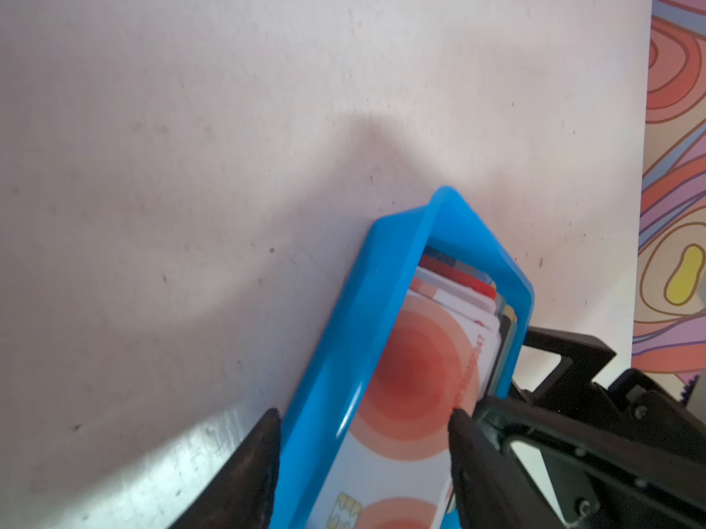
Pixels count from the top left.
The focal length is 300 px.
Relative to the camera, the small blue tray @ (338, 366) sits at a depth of 0.10 metres.
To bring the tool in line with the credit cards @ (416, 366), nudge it right.
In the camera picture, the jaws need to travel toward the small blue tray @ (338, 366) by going up.
